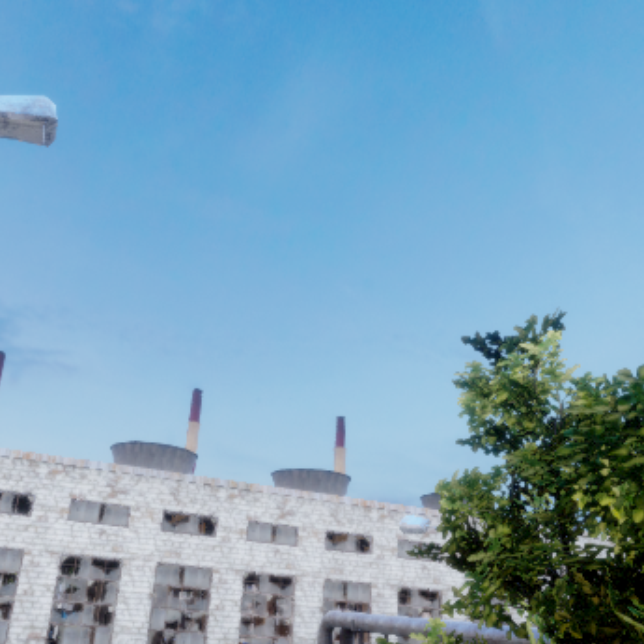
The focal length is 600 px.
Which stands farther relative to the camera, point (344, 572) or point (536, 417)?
point (344, 572)

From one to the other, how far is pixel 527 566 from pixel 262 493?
2422 centimetres

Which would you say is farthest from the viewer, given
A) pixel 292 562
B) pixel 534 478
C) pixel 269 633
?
pixel 269 633

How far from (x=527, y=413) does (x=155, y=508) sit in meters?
23.3

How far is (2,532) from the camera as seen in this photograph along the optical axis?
81.2 feet

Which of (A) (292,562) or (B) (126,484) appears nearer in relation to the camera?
(B) (126,484)

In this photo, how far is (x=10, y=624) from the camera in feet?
76.8

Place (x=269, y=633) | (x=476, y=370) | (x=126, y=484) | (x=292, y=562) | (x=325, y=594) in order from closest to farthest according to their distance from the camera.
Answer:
(x=476, y=370) < (x=126, y=484) < (x=292, y=562) < (x=269, y=633) < (x=325, y=594)

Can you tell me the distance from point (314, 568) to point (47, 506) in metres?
14.0

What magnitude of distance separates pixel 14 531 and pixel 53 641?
64.1 feet

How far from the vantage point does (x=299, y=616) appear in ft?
95.6

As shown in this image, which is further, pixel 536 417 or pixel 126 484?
pixel 126 484

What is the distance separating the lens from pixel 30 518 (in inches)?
1004

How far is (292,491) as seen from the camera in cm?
3142

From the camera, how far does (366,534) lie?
32.6 m

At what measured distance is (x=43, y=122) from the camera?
6266mm

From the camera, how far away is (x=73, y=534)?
26016 mm

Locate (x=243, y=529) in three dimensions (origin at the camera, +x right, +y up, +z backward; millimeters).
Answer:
(-4157, -11016, -29686)

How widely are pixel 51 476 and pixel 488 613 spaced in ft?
79.6

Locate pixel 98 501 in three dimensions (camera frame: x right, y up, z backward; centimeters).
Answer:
(-1094, -890, -2710)

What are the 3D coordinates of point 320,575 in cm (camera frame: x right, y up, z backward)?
(-19, -1373, -3048)

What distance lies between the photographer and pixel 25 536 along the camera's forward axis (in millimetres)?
25079

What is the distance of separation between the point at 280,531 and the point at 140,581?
20.8 metres
